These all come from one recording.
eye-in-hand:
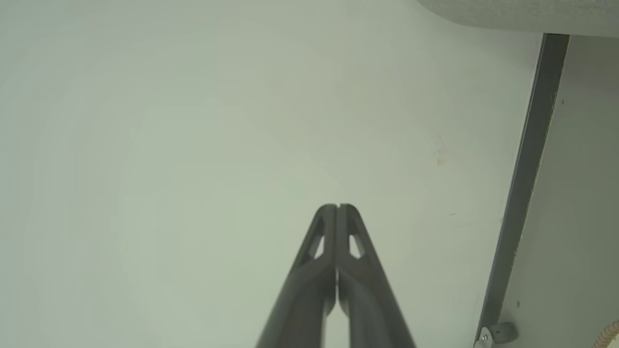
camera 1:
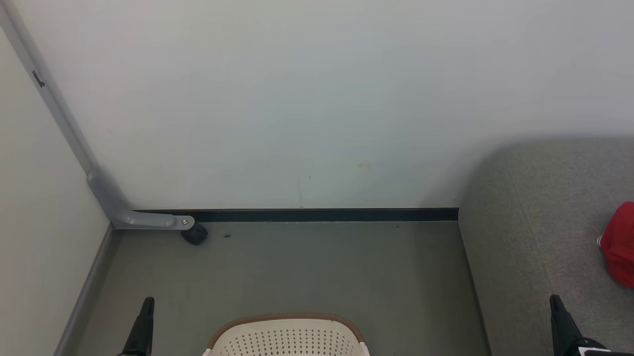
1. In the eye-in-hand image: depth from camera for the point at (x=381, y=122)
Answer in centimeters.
Around 58.2 centimetres
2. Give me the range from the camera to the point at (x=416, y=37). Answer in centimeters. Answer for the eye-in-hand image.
Around 52.7 centimetres
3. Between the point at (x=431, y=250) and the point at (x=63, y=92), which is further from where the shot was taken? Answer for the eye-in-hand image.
The point at (x=431, y=250)
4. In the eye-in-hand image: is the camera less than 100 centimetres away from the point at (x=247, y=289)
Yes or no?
Yes
